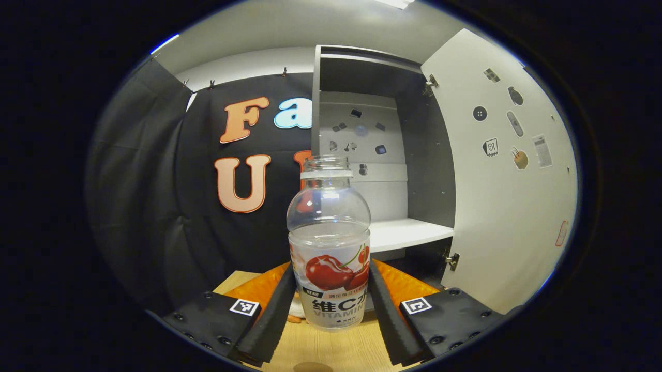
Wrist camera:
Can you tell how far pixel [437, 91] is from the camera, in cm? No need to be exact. That's 33 cm.
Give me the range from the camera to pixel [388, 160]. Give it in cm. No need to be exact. I'd say 62 cm.
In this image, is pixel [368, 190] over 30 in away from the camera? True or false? False.
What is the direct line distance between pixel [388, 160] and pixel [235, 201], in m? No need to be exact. My estimate is 0.74 m.
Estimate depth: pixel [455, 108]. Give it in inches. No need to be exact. Its depth is about 11 in.
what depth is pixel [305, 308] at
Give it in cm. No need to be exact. 11 cm from the camera.
